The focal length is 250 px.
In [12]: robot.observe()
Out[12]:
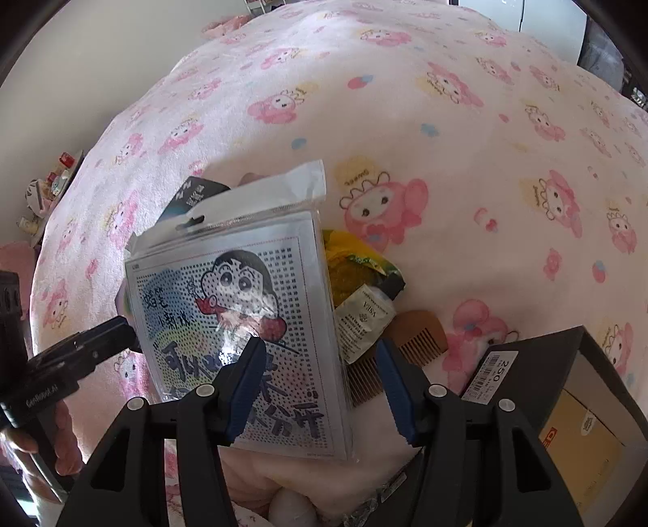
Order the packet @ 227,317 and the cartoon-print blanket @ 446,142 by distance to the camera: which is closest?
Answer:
the packet
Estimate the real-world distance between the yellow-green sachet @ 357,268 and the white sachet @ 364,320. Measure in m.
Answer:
0.043m
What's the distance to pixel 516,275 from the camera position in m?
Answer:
0.164m
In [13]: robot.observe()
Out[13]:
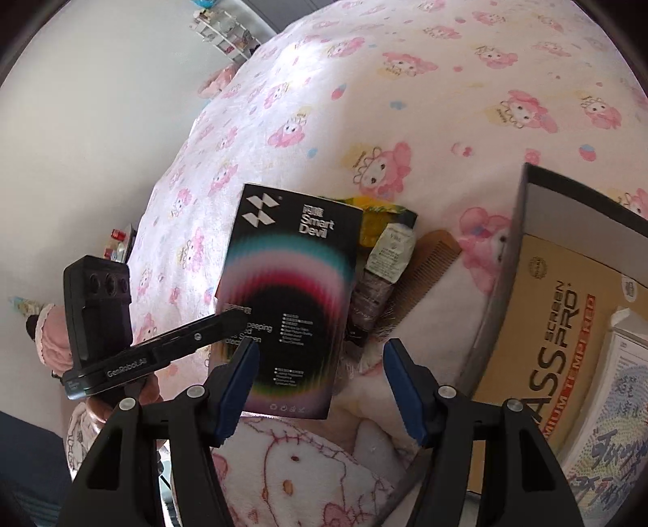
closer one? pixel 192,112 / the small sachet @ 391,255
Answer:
the small sachet @ 391,255
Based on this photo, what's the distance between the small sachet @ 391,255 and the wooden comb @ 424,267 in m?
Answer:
0.034m
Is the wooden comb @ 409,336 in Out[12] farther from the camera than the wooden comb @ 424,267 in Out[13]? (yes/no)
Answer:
no
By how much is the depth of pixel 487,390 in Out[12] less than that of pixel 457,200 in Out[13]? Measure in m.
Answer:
0.081m
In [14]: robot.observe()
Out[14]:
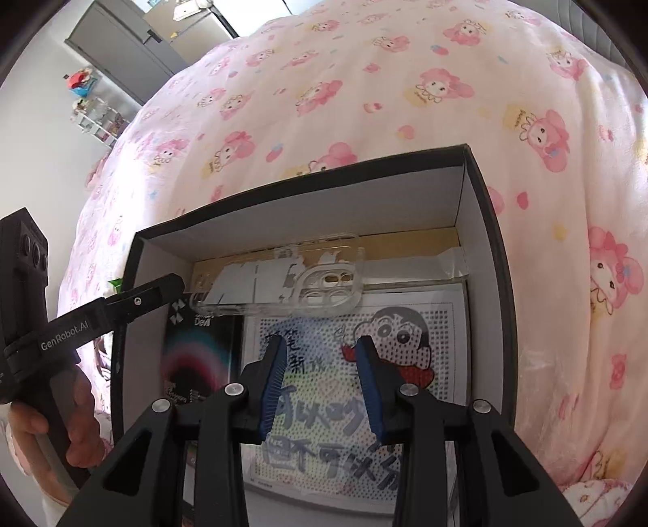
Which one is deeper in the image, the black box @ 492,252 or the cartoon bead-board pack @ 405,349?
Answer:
the cartoon bead-board pack
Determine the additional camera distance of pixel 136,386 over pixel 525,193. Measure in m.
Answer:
0.028m
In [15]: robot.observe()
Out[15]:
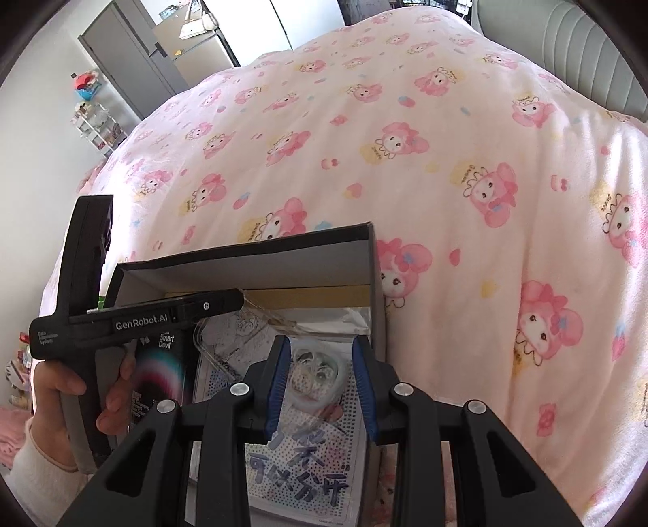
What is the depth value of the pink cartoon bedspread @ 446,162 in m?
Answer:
0.252m
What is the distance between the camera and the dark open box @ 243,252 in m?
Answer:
0.183m
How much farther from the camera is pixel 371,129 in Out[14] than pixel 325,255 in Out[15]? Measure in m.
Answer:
0.056m
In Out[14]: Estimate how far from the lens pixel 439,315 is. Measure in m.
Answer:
0.147m
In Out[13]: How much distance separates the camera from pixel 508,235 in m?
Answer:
0.175m
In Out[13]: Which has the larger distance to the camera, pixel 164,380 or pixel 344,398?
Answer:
pixel 164,380
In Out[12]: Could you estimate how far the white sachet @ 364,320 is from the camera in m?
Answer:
0.166m
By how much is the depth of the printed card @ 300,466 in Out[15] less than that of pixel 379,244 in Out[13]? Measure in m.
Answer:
0.065m
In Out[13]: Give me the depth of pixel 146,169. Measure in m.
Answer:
1.457m
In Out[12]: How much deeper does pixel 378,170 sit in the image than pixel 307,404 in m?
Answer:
0.075m
